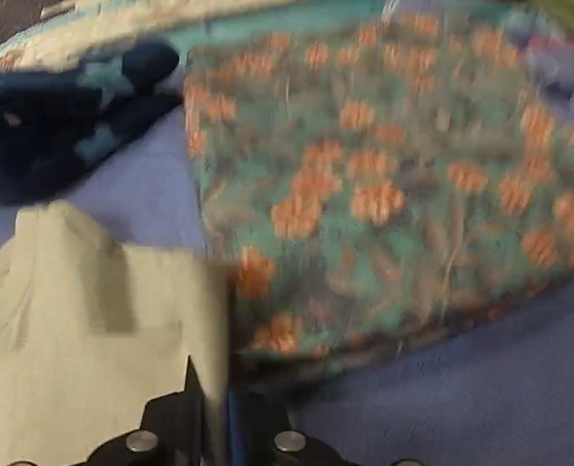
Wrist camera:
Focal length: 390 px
Input: Find the depth of point x=148, y=446.
Output: 67 mm
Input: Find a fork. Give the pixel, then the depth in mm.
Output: not in the image
Input: Tell me the distance between the camera and point x=359, y=203.
Output: 156 mm
Input: For this photo, is the folded floral cloth @ x=398, y=194 or point x=123, y=419 closer to the camera?
Output: point x=123, y=419
